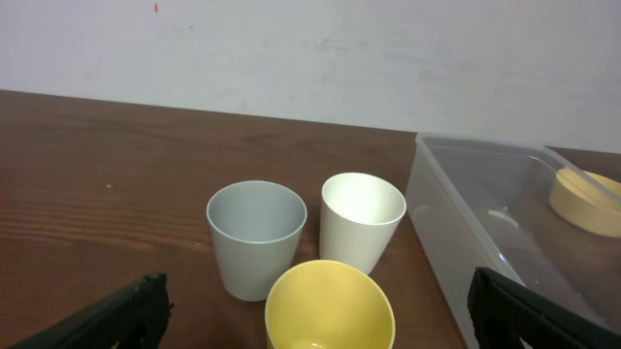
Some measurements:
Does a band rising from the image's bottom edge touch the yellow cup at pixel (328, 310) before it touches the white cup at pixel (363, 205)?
Yes
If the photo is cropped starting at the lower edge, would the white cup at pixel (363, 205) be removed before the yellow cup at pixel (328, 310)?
No
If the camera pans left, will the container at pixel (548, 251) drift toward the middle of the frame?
No
